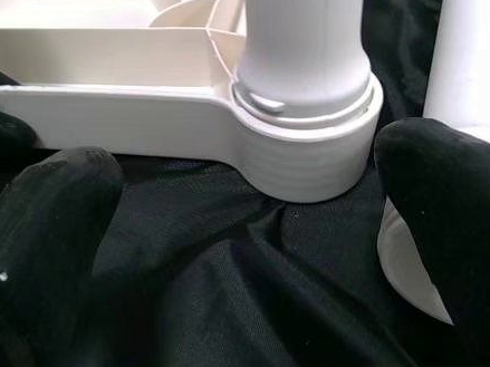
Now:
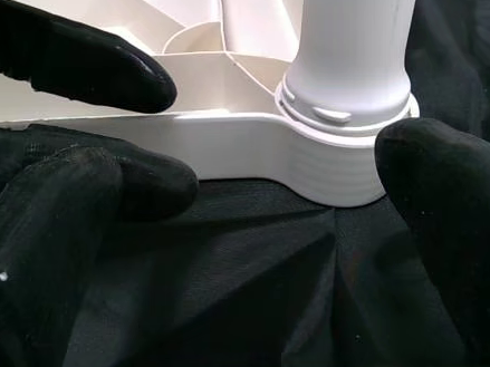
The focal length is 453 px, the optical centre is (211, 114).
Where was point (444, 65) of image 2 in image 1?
[379, 2]
